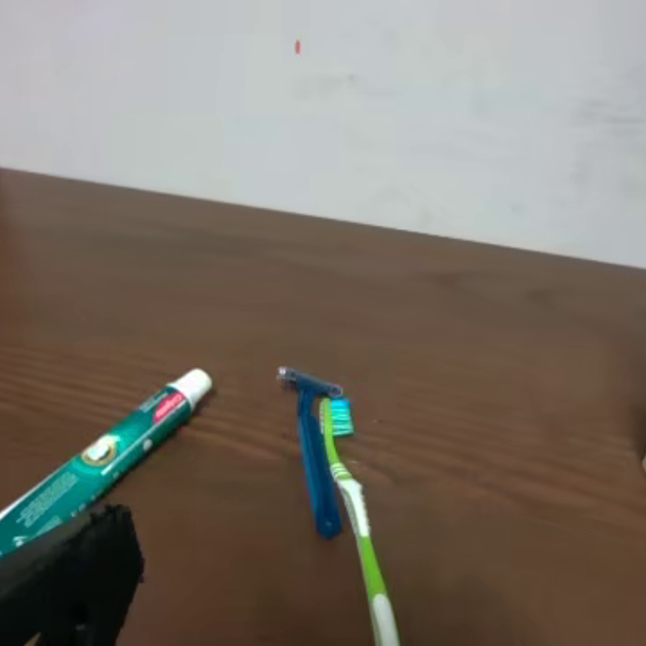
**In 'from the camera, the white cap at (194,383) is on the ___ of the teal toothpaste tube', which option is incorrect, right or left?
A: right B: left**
B: left

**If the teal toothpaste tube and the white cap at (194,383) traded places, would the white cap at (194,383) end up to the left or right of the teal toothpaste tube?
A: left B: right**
A: left

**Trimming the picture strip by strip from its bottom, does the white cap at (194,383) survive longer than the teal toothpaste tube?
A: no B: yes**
B: yes

